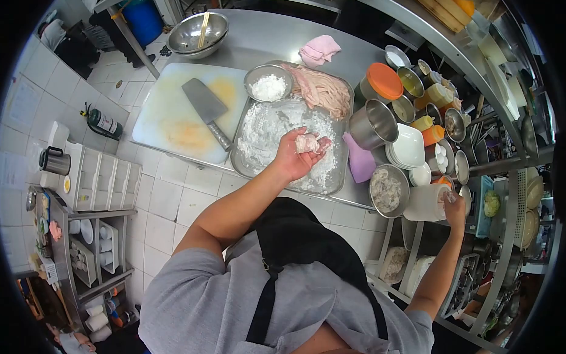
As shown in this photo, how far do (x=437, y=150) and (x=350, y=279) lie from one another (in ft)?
2.232

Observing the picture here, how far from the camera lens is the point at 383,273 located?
112.1 cm

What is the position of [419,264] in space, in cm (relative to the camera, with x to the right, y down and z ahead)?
(85.2, 54.7, 84.1)

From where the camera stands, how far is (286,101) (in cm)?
60.1

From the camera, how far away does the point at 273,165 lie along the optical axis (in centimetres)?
40.4

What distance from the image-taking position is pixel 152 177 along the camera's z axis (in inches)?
52.50

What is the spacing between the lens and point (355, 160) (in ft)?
1.916

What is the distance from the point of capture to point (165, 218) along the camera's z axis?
131.1cm

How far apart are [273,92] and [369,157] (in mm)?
388

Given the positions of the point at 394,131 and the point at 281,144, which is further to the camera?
the point at 394,131

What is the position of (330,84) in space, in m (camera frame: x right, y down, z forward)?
(0.170, -0.328, 0.594)

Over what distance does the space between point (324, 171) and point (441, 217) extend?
1.444ft

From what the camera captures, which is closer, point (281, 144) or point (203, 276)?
point (203, 276)

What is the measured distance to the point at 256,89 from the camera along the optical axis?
0.572m

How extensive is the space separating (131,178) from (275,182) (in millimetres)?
1546

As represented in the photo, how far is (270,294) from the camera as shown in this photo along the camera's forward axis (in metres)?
0.191

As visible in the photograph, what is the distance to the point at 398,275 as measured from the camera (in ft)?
4.038

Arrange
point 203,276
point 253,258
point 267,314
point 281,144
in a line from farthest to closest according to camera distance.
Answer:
point 281,144 > point 253,258 > point 203,276 > point 267,314

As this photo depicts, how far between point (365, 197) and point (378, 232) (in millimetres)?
1108

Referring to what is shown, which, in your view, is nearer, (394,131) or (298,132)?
(298,132)

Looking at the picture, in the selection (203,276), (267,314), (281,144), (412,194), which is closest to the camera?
(267,314)

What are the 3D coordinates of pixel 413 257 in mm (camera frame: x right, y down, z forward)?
(823, 509, 891)

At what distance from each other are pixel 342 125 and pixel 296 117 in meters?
0.167
